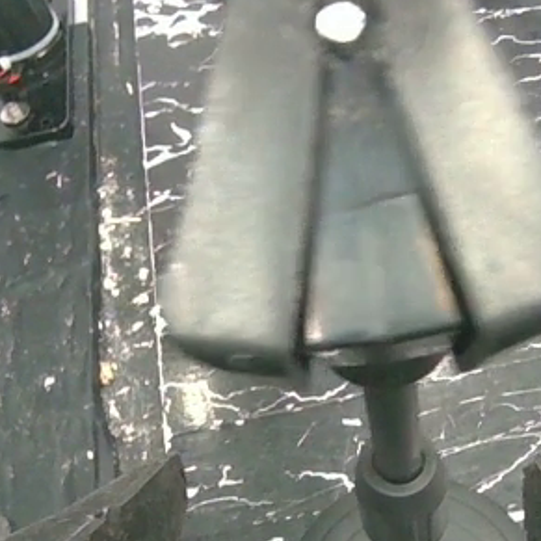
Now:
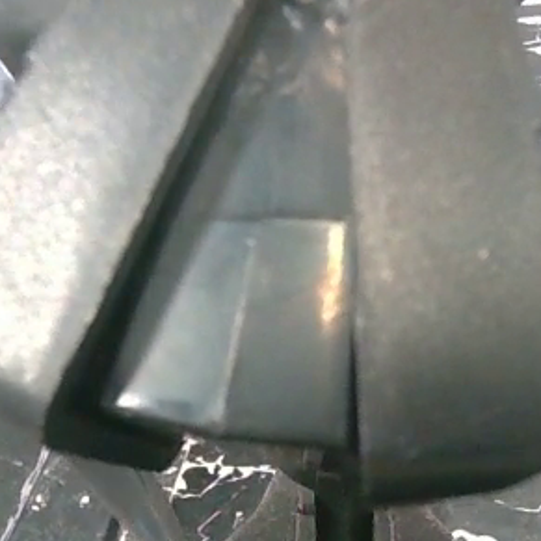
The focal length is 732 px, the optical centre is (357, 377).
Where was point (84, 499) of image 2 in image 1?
[48, 380]
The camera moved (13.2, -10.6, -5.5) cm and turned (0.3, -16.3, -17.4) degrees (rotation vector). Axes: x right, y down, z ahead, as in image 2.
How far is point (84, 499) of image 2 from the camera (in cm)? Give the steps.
Same point in image 1: (48, 380)
Lens distortion: small
With the camera's turn undone = (48, 380) rotated by (-0.3, 16.3, 17.4) degrees = (281, 328)
Parallax in x = 281 − 84 = 197 px
Pixels from centre = 281 − 357 = -76 px
Depth = (focal length × move right − pixels from centre × move ahead) / parallax = (732 × 13.2 − (-76) × (-5.5)) / 197 = (9662.4 − 418) / 197 = 9244.4 / 197 = 46.9 cm
